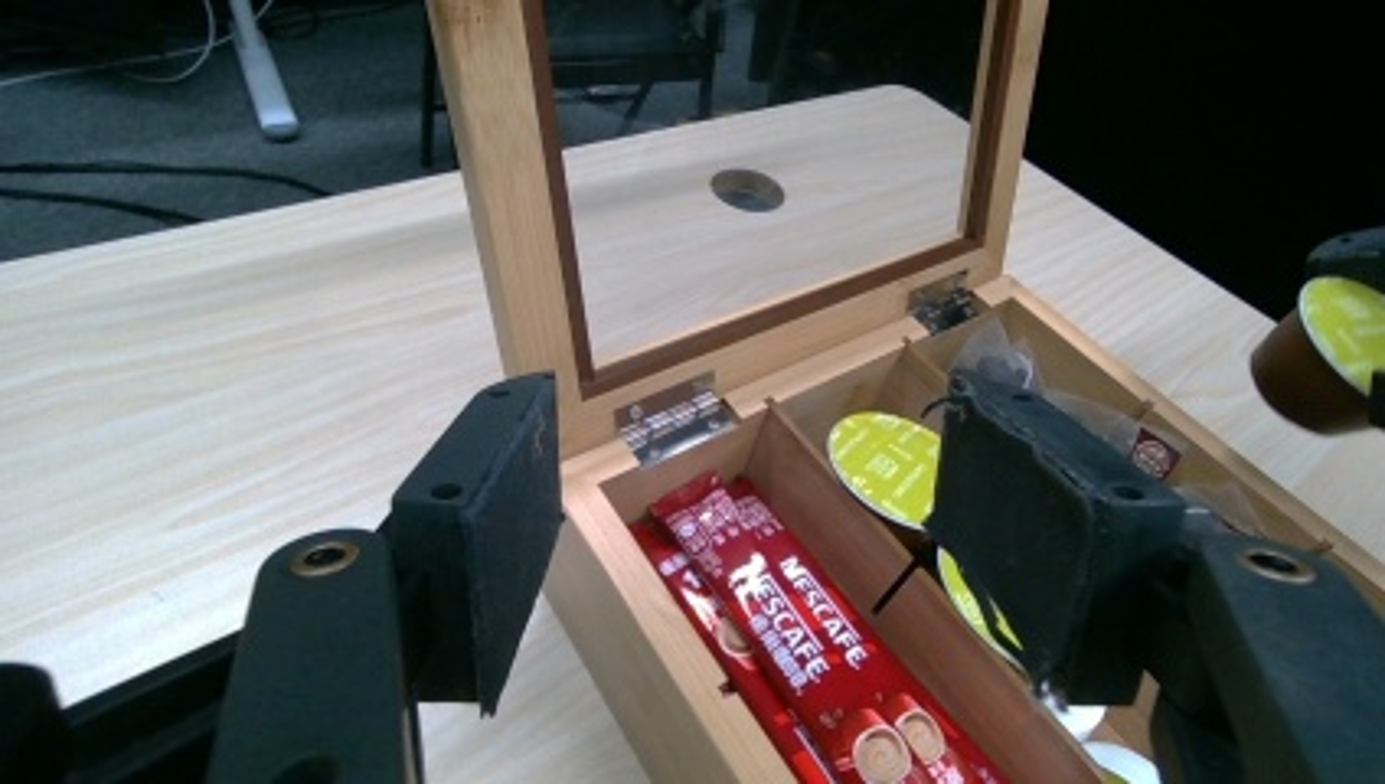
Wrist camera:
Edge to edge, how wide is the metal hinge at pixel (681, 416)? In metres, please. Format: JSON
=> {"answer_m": 0.019}
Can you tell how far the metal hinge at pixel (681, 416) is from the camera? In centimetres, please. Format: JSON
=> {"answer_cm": 23.1}
